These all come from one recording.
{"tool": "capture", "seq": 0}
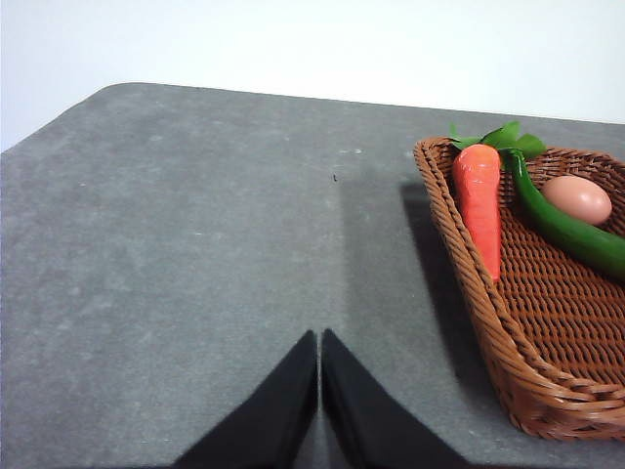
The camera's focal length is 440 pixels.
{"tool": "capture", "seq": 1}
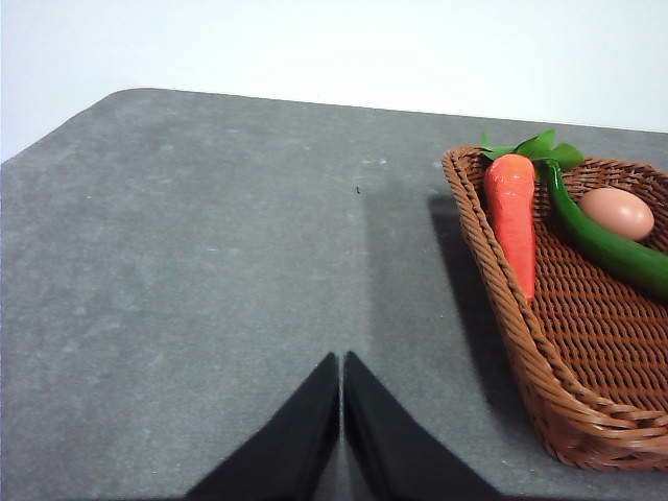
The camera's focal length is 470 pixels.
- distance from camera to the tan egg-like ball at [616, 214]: 381 mm
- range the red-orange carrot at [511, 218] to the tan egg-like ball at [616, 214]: 101 mm
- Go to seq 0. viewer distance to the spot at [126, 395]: 239 mm
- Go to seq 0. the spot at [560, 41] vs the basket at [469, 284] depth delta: 422 mm
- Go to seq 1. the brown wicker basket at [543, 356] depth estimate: 210 mm
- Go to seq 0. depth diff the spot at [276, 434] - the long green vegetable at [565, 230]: -287 mm
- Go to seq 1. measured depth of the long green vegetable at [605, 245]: 361 mm
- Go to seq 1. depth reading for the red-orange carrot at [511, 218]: 347 mm
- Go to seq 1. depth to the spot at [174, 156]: 517 mm
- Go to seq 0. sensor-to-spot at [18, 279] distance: 308 mm
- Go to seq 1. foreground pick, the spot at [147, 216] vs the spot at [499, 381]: the spot at [499, 381]
